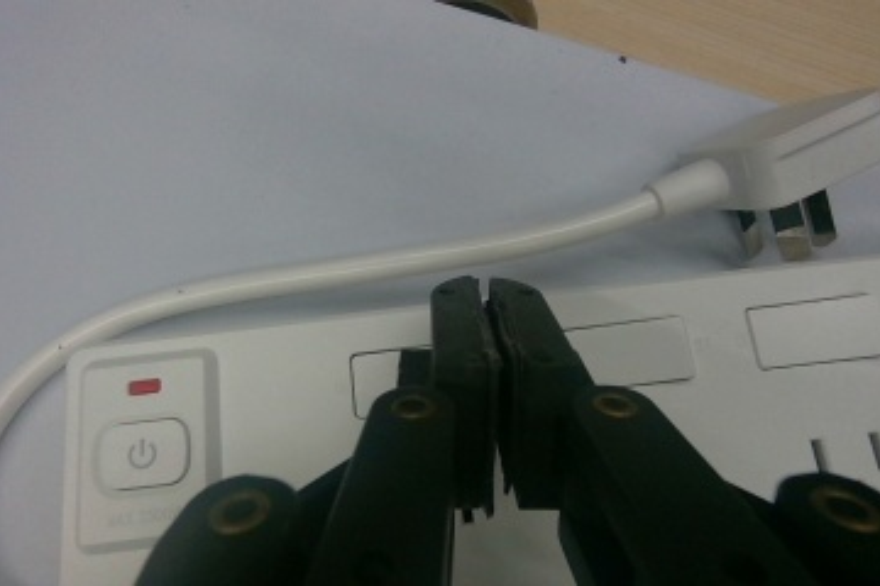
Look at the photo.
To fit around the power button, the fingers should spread 1.8 cm.
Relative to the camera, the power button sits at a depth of 10.9 cm.
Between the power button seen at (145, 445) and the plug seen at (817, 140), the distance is 15.6 cm.
